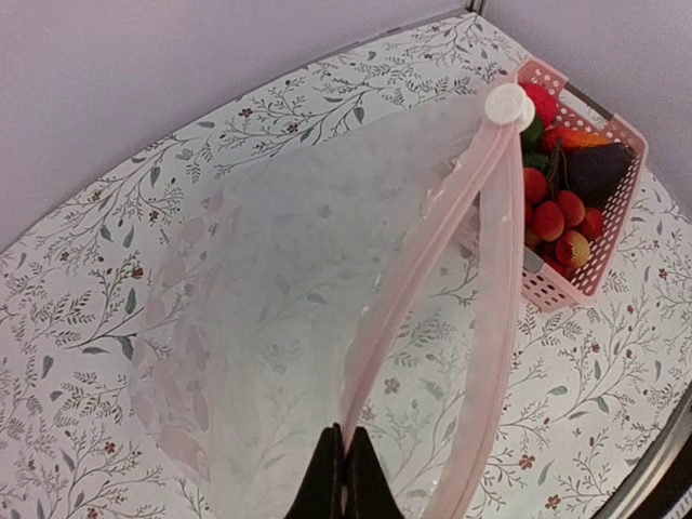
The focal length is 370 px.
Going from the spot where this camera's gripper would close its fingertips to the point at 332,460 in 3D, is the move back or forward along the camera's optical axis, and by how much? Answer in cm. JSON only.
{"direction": "back", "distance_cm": 1.8}

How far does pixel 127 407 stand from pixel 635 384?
0.58m

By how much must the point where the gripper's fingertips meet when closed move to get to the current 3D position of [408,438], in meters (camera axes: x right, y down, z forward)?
(0.063, 0.124, 0.227)

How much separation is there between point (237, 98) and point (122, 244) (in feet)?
0.84

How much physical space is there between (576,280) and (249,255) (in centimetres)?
34.8

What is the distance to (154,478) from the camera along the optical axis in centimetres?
29.8

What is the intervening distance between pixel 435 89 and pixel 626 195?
302 mm

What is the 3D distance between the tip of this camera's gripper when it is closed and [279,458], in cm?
24.3

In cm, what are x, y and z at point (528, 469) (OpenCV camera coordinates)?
(19.1, 22.1, 30.3)

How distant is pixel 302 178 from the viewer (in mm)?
408

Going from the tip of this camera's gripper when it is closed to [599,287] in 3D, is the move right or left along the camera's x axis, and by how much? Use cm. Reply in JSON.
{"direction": "right", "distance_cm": 24.2}

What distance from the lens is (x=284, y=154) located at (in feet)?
1.44

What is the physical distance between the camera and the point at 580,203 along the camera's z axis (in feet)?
1.12

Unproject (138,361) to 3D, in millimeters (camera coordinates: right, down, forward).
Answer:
(-218, 115, 344)

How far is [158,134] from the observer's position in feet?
1.51

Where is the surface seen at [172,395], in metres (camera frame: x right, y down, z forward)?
(-0.172, 0.142, 0.328)

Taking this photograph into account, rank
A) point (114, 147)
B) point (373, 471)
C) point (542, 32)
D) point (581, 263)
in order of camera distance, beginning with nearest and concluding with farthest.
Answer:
point (373, 471) < point (581, 263) < point (114, 147) < point (542, 32)

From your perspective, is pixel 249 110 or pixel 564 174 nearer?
pixel 564 174

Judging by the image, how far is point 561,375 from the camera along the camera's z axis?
339mm

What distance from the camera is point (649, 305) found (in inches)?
14.43

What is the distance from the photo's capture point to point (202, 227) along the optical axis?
398 mm

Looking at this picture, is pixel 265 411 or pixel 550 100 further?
pixel 550 100

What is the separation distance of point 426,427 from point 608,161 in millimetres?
382

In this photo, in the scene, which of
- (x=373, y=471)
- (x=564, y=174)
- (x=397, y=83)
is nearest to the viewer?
(x=373, y=471)

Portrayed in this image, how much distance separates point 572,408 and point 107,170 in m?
0.67

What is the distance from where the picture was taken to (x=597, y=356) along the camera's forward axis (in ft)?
1.13

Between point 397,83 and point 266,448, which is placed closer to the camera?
point 266,448
